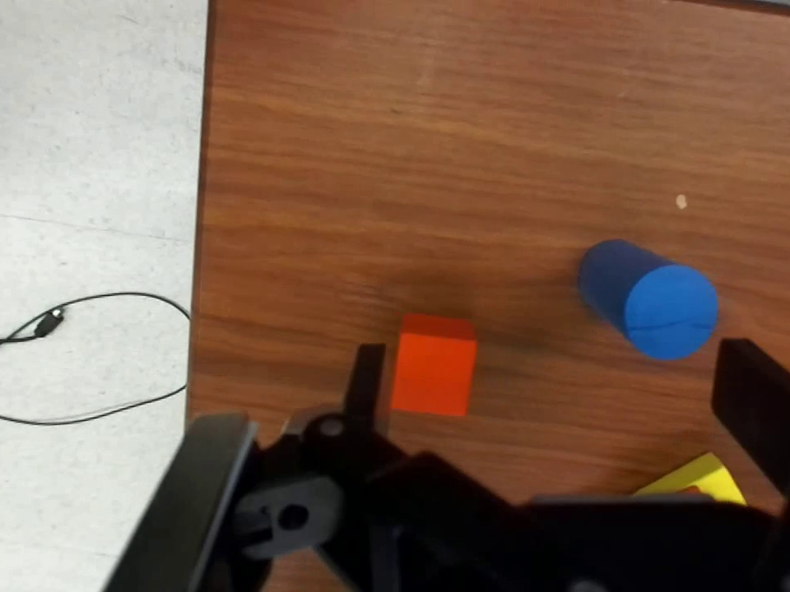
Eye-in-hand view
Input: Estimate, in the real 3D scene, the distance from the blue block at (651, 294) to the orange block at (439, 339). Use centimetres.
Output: Around 7.7 cm.
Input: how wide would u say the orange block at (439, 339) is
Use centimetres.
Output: Around 2.8 cm.
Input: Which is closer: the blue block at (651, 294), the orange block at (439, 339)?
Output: The blue block.
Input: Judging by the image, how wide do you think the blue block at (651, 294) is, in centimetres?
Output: Around 2.7 cm.
